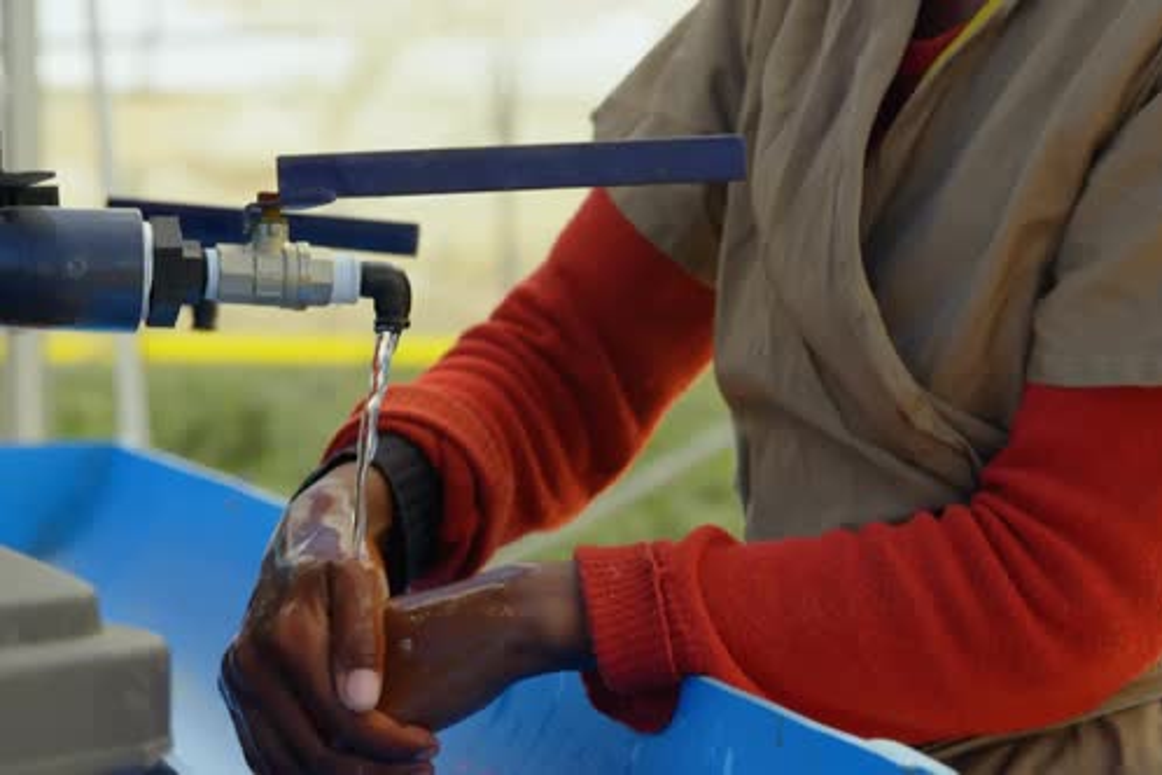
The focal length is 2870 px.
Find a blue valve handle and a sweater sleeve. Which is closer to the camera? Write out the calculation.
Blue valve handle: at (507, 169), depth ≈ 122.6 cm
Sweater sleeve: at (962, 575), depth ≈ 136.3 cm
Comparison: 122.6 < 136.3
Closer: blue valve handle
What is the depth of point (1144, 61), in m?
1.37
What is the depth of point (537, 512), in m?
1.72
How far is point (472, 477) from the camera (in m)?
1.62
